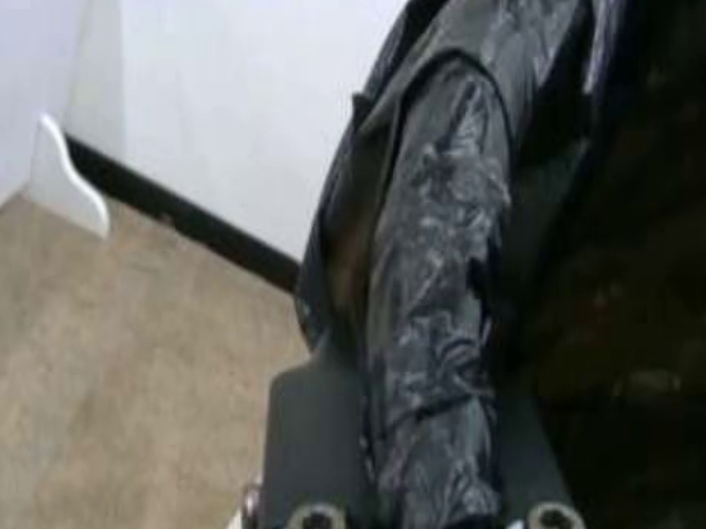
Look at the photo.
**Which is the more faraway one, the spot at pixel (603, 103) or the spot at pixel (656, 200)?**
spot at pixel (656, 200)

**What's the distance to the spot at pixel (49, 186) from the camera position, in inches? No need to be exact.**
44

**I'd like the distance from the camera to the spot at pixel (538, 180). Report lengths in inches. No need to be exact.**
5

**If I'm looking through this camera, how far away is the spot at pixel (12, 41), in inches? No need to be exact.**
37

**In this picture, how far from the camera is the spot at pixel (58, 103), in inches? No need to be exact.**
46

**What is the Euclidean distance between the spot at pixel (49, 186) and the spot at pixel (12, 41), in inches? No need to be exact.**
9

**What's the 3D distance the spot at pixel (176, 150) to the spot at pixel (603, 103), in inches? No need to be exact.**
45

